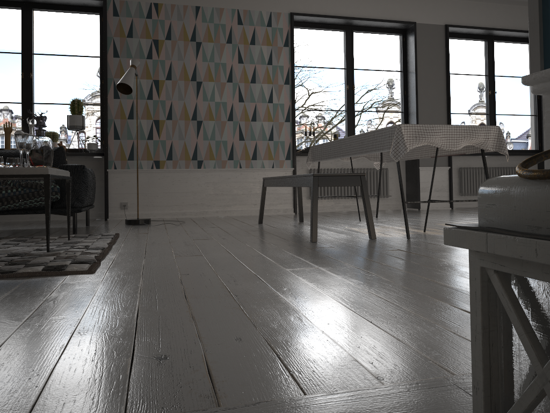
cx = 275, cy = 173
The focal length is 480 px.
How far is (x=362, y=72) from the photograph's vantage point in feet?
132

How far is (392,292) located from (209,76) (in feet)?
15.5

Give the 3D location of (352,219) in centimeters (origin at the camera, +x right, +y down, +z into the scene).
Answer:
(82, 49, 506)

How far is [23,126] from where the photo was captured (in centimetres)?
557

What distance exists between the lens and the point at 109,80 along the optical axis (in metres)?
5.64

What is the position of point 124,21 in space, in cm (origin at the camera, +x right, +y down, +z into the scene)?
(-180, -183, 570)

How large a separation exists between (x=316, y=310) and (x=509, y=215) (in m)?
0.95

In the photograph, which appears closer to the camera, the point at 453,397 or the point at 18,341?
the point at 453,397

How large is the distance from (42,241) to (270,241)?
1.59m

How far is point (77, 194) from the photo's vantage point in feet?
13.1

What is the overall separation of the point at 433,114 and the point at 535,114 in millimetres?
1966

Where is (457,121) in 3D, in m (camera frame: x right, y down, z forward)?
(16.29, -4.64, 42.33)

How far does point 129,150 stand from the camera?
568cm

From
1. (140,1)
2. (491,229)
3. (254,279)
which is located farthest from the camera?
(140,1)

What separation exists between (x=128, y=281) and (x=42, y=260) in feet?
2.33

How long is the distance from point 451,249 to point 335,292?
1302 mm

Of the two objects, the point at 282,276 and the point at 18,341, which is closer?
the point at 18,341

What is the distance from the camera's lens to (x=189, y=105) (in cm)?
587

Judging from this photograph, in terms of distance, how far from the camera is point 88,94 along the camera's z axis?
3472 cm

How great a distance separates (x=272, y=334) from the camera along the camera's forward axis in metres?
1.22

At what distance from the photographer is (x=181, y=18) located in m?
5.87

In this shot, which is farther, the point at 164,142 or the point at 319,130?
the point at 319,130

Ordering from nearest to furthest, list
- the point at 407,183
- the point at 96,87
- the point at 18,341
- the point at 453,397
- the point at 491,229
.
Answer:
1. the point at 491,229
2. the point at 453,397
3. the point at 18,341
4. the point at 407,183
5. the point at 96,87
